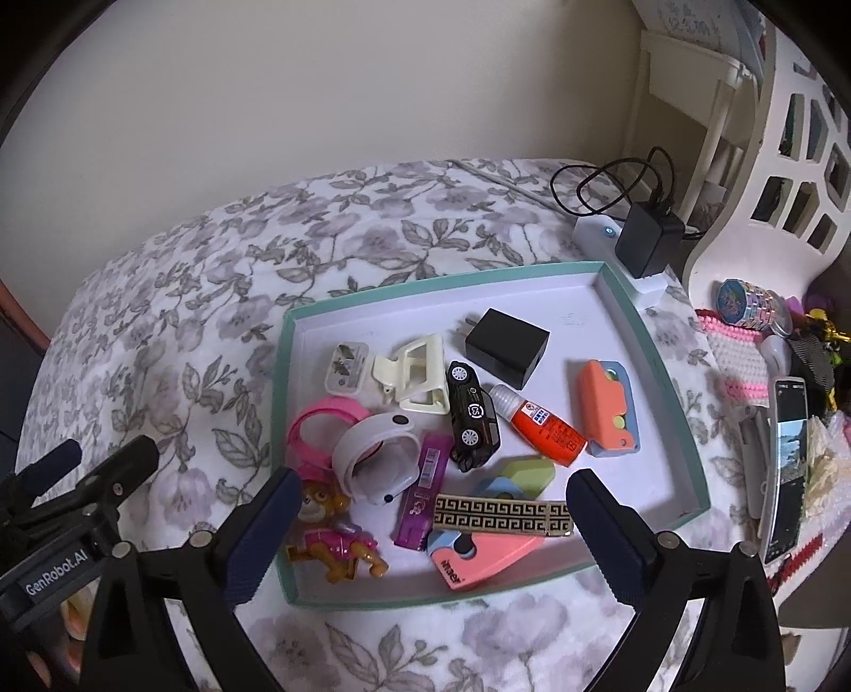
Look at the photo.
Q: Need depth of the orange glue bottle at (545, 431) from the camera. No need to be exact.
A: The camera is 8 in from the orange glue bottle at (545, 431).
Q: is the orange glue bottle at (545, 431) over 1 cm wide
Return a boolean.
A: true
